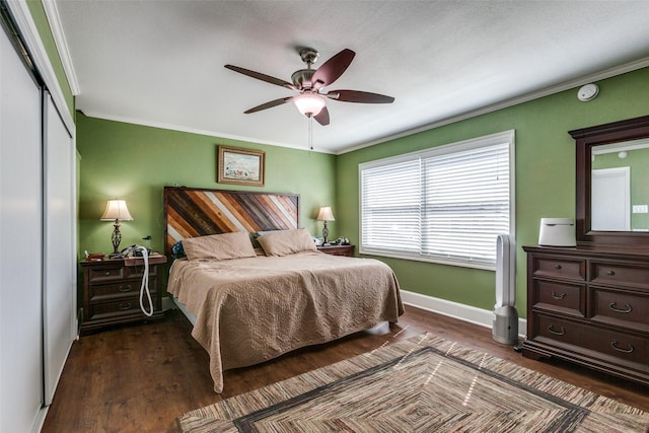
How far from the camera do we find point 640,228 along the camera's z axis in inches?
96.0

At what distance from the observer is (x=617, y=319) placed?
225cm

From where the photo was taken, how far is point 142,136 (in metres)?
3.93

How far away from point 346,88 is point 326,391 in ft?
8.40

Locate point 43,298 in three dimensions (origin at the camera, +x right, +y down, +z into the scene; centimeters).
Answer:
(-163, 48, 182)

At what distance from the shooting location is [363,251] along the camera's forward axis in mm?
5129

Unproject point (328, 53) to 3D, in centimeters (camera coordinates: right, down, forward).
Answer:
(3, -121, 232)

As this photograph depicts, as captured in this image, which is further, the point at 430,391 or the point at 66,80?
the point at 66,80

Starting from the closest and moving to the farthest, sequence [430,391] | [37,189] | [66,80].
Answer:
[37,189] → [430,391] → [66,80]

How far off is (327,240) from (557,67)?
3.72 m

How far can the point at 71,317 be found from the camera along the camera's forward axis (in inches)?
113

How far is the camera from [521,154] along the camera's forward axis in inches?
125

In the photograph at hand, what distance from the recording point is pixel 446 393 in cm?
211

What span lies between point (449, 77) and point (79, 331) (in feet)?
14.1

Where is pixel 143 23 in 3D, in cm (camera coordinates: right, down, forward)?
(-115, -123, 200)

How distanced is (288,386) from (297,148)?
3.83m

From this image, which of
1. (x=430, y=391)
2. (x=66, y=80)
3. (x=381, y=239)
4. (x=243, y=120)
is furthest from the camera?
(x=381, y=239)

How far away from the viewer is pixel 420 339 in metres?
3.04

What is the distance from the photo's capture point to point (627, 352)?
2.18m

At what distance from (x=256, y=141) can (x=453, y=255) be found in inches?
127

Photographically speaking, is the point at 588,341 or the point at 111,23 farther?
the point at 588,341

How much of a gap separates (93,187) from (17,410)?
2.86m
